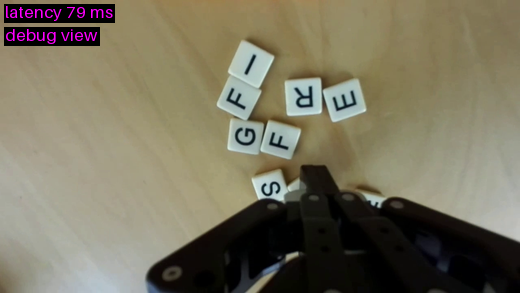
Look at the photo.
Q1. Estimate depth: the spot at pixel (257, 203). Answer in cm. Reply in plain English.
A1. Seen from the camera, the spot at pixel (257, 203) lies at a depth of 12.3 cm.

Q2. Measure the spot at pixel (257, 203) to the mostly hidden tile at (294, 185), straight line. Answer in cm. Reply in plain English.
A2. The actual distance between the spot at pixel (257, 203) and the mostly hidden tile at (294, 185) is close to 5.6 cm.

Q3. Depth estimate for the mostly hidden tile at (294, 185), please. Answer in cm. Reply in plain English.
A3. From the lens, the mostly hidden tile at (294, 185) is about 17.5 cm away.

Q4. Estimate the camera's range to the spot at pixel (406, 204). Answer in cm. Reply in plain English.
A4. The z-distance from the camera to the spot at pixel (406, 204) is 12.0 cm.

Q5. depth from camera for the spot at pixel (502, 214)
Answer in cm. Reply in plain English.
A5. Seen from the camera, the spot at pixel (502, 214) lies at a depth of 17.6 cm.

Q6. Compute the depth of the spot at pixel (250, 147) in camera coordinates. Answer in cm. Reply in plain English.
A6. The spot at pixel (250, 147) sits 16.8 cm from the camera.

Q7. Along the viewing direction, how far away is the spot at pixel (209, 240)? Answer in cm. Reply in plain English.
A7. The distance from the camera to the spot at pixel (209, 240) is 10.0 cm.

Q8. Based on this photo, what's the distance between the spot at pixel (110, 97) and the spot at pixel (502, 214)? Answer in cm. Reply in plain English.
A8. The spot at pixel (110, 97) and the spot at pixel (502, 214) sit about 23.7 cm from each other.

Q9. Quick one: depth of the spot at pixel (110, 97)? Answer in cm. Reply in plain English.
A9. The distance between the lens and the spot at pixel (110, 97) is 16.8 cm.

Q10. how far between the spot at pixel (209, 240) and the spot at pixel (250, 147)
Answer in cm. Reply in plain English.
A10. The distance separating the spot at pixel (209, 240) and the spot at pixel (250, 147) is roughly 7.6 cm.

